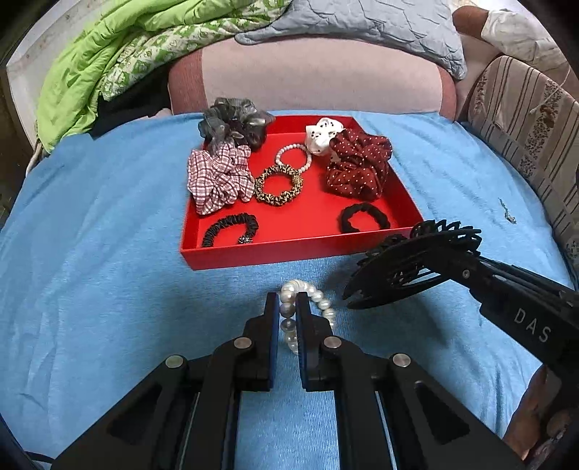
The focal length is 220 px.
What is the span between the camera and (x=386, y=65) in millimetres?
375

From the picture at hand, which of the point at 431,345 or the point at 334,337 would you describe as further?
the point at 431,345

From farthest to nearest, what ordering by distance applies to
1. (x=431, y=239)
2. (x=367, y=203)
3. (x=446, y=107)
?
(x=446, y=107) > (x=367, y=203) > (x=431, y=239)

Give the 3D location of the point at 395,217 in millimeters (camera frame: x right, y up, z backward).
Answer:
(126, 29, -239)

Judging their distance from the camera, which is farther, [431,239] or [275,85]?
[275,85]

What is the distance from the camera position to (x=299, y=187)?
25.1cm

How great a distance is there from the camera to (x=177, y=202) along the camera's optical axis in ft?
0.81

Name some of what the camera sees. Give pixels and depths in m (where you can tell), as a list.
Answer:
- pearl bracelet [289,318]
- red tray [253,249]: 0.183 m

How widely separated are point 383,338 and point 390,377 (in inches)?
4.74

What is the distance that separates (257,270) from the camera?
0.663 ft

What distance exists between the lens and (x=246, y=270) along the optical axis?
0.20m

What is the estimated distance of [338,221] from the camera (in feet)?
0.77

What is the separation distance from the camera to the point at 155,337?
0.16 metres

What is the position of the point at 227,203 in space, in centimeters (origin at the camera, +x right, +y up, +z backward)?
(-6.9, 4.4, -24.5)

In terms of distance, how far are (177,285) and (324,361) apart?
165 millimetres

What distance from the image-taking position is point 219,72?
0.36 metres

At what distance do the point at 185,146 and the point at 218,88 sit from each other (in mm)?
181

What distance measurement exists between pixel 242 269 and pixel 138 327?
0.385 ft
